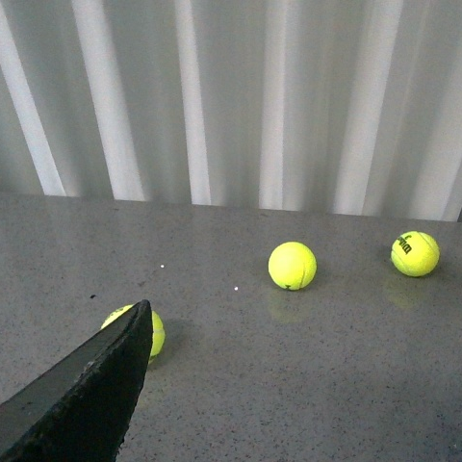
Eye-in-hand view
Question: How much is the width of the ball seen at (292,259)? Measure in millimetres. Return JSON.
Answer: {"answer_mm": 66}

